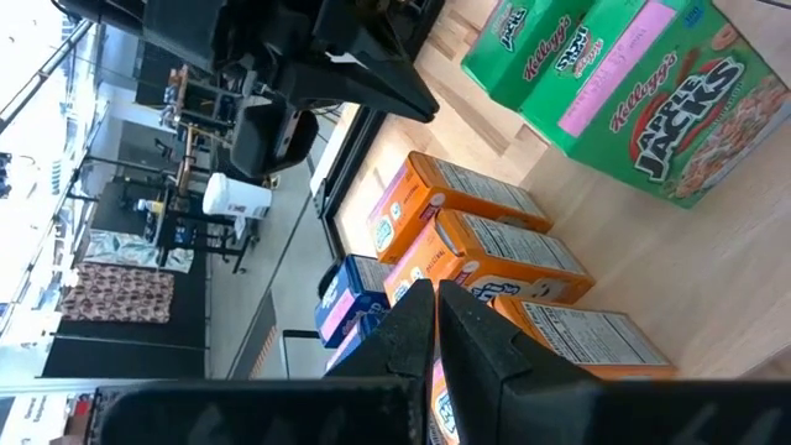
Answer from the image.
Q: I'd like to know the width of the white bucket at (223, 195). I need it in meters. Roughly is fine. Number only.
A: 0.36
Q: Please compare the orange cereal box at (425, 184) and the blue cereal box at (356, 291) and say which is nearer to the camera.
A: orange cereal box
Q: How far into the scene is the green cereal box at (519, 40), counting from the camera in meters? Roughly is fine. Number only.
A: 0.20
